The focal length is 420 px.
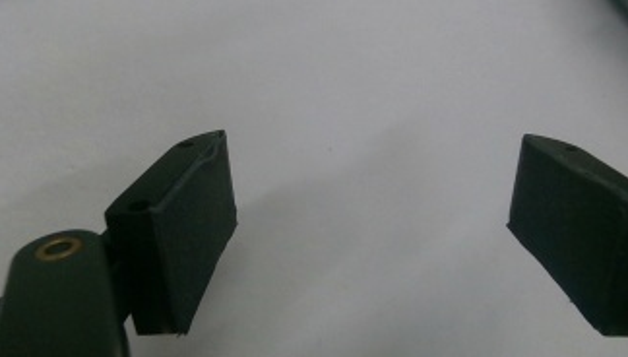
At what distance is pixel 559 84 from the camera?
18.2 centimetres

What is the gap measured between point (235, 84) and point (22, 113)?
0.060 metres

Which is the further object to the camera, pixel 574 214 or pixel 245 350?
pixel 245 350

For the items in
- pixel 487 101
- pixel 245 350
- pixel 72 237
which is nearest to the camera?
pixel 72 237

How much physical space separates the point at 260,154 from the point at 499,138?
3.70 inches

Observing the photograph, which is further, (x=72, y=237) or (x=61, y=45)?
(x=61, y=45)

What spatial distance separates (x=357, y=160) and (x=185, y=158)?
0.225ft

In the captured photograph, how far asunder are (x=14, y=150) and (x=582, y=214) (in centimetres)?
14.1

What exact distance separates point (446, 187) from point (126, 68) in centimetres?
11.3

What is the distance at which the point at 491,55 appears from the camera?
179 mm

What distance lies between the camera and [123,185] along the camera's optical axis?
12.2 centimetres

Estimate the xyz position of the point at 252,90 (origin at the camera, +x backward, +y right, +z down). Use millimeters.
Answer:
(-144, -20, -30)

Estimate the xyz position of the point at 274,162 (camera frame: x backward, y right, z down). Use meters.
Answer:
(-0.135, -0.012, -0.005)

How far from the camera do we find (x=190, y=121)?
134 mm

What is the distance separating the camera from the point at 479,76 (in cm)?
17.2

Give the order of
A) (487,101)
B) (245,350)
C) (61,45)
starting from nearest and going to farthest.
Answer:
(245,350) → (61,45) → (487,101)

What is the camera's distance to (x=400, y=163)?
14.6cm

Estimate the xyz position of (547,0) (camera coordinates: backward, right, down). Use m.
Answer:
(-0.205, 0.120, -0.091)

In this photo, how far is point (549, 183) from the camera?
0.089 meters

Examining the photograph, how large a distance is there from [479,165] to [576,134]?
0.056 metres

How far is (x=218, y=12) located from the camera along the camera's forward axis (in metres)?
0.154

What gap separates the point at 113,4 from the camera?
0.475 ft

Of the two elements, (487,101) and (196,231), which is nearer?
(196,231)
